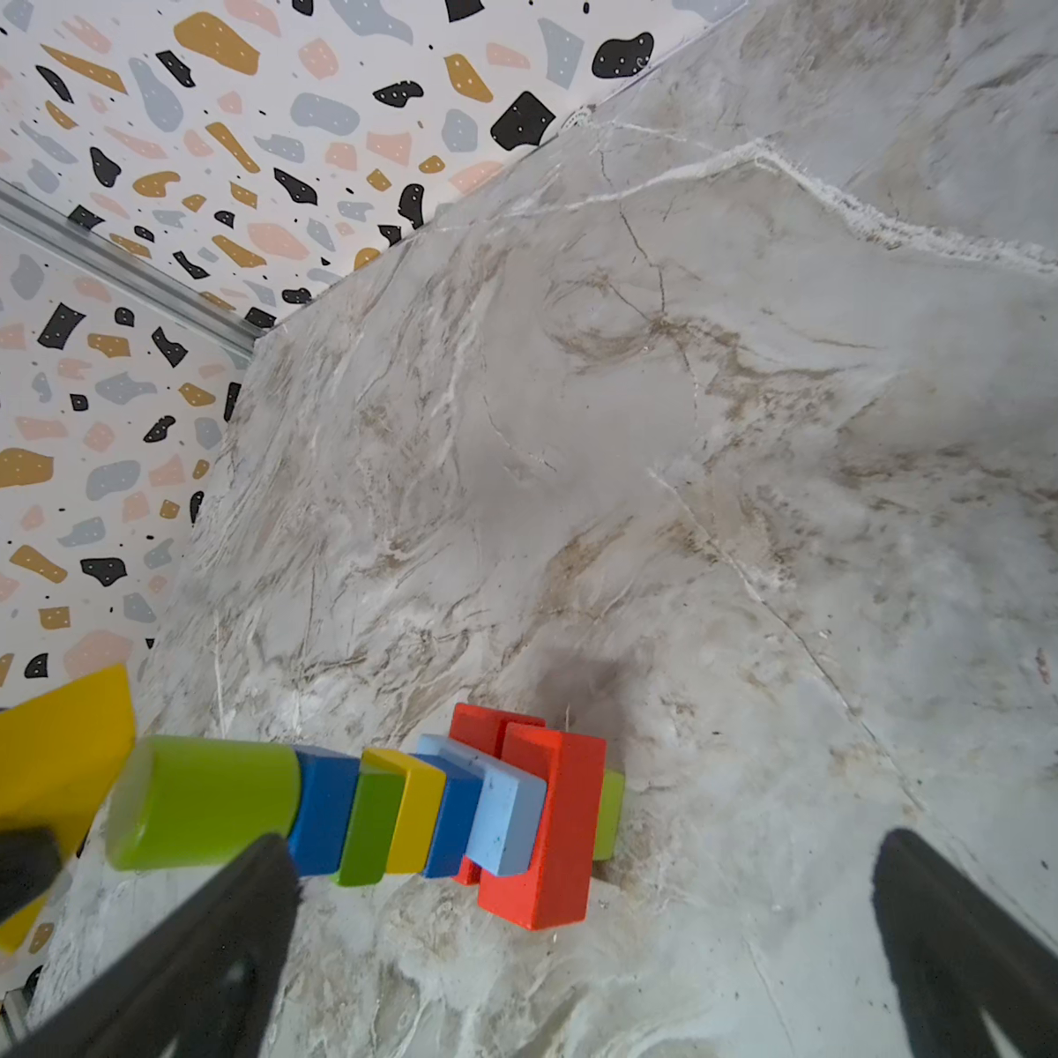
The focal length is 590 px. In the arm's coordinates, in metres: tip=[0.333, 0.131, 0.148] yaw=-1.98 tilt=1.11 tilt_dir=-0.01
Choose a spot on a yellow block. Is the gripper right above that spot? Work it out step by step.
Yellow block: at (18, 770)
Going straight down, the gripper lands at: (845, 864)
Error right in the picture ≈ -0.110 m
Error up in the picture ≈ 0.018 m
Picture right, in the arm's axes = (cos(yaw), sin(yaw)) = (cos(-1.98), sin(-1.98)) = (-0.398, -0.917)
Picture up, in the arm's axes = (-sin(yaw), cos(yaw)) = (0.917, -0.398)
Move = error right * picture right + error up * picture up = -0.110 * (-0.398, -0.917) + 0.018 * (0.917, -0.398) = (0.060, 0.094) m
Goal = tip + move = (0.333, 0.131) + (0.060, 0.094) = (0.393, 0.225) m
Distance to move = sqrt(0.060^2 + 0.094^2) = 0.112 m
Lined up (within 0.02 m)? 0.112 >= 0.02, so no
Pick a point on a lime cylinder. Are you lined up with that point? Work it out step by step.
Lime cylinder: at (200, 800)
Going straight down, the gripper lands at: (845, 864)
Error right in the picture ≈ -0.110 m
Error up in the picture ≈ 0.014 m
Picture right, in the arm's axes = (cos(yaw), sin(yaw)) = (cos(-1.98), sin(-1.98)) = (-0.398, -0.917)
Picture up, in the arm's axes = (-sin(yaw), cos(yaw)) = (0.917, -0.398)
Move = error right * picture right + error up * picture up = -0.110 * (-0.398, -0.917) + 0.014 * (0.917, -0.398) = (0.057, 0.095) m
Goal = tip + move = (0.333, 0.131) + (0.057, 0.095) = (0.390, 0.226) m
Distance to move = sqrt(0.057^2 + 0.095^2) = 0.111 m
Lined up (within 0.02 m)? 0.111 >= 0.02, so no
